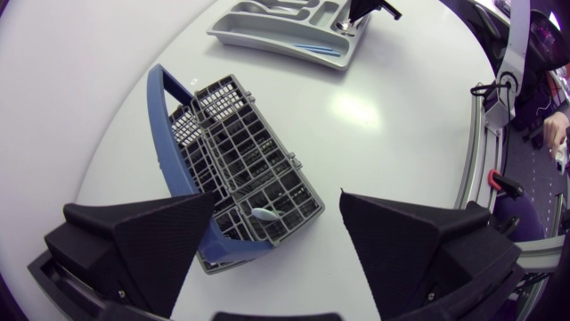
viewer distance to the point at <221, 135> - 237 mm
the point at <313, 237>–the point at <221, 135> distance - 198 mm
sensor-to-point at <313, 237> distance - 279 mm
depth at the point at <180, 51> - 526 mm
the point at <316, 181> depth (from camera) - 309 mm
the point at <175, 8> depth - 512 mm
